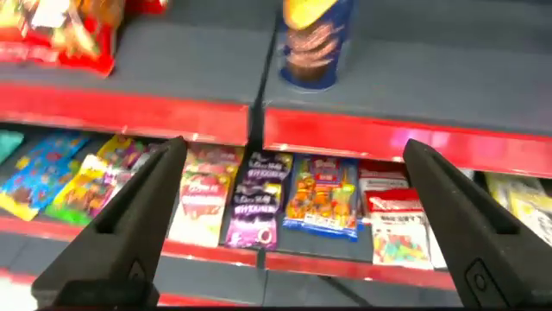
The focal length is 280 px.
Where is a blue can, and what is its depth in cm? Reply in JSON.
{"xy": [315, 24], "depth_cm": 22.6}
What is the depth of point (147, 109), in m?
0.28
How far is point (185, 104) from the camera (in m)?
0.27
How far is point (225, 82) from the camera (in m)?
0.29
